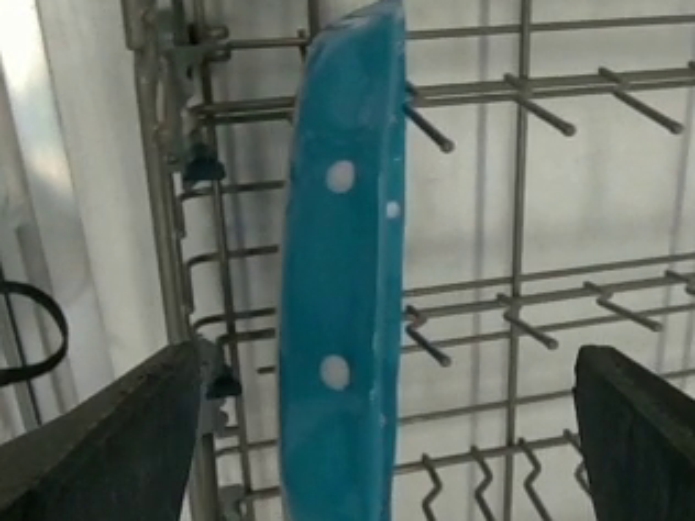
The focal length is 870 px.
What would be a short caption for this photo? Blue spotted dish in wire rack
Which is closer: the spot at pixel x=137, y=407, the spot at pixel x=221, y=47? spot at pixel x=137, y=407
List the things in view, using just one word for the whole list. Dishrack
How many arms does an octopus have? An octopus has eight arms.
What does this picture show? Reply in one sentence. A blue dish with white dots stands on edge in a grey wire rack, with dark gripper fingers at the lower corners.
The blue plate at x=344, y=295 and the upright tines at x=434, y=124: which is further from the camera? upright tines
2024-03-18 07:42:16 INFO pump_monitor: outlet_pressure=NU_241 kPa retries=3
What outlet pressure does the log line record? The log line records an outlet pressure of NU_241 kPa.
